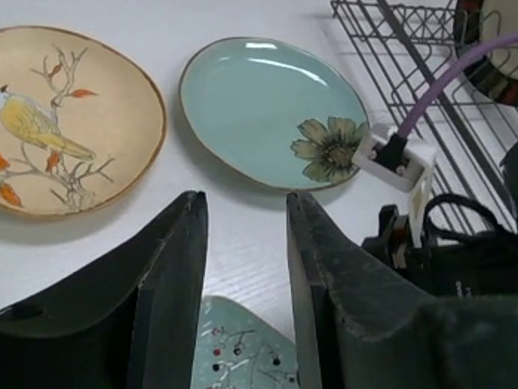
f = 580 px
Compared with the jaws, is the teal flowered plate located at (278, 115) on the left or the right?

right

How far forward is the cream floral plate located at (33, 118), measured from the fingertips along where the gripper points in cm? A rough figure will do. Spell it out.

twenty-three centimetres

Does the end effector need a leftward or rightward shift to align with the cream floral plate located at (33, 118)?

left

